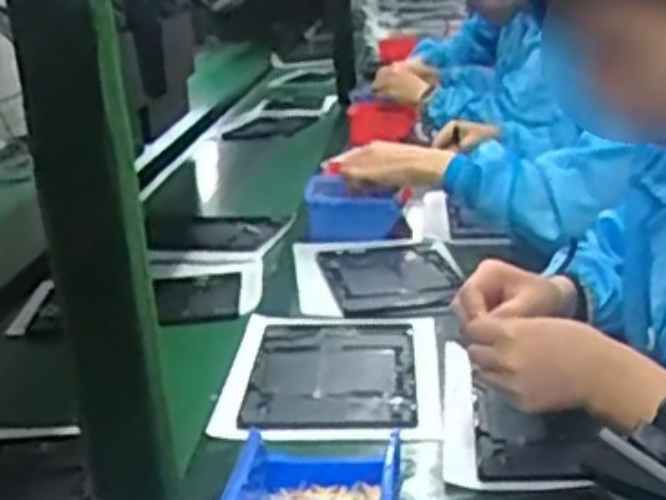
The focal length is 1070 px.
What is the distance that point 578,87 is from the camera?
0.80 metres

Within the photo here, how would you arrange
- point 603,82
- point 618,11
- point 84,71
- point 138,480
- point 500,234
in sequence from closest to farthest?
1. point 84,71
2. point 138,480
3. point 618,11
4. point 603,82
5. point 500,234

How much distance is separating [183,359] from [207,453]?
299 millimetres

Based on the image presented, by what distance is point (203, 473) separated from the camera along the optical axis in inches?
33.25

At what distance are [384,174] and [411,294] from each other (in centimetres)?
22.2

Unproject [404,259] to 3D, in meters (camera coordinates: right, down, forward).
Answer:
(0.087, 0.012, 1.292)

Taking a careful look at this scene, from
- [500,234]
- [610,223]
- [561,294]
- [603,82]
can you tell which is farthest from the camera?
[500,234]

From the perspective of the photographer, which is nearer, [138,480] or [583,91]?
[138,480]

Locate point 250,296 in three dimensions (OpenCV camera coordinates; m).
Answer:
(-0.095, 0.054, 1.237)

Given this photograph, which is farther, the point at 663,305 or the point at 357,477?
the point at 663,305

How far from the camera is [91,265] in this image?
587mm

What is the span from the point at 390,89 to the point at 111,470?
144.7 centimetres

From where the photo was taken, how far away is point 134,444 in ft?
1.99

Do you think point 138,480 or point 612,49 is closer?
point 138,480

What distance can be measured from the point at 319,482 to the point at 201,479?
123mm

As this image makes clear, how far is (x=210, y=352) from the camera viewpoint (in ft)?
3.72

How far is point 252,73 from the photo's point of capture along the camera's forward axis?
2.76 m

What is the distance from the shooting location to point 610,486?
68.9cm

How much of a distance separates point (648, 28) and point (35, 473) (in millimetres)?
580

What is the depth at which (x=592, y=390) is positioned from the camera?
72.8cm

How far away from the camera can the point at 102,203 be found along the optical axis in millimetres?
574

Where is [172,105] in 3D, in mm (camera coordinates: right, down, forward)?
(-297, -267, 2012)

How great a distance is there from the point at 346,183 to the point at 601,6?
0.70 metres
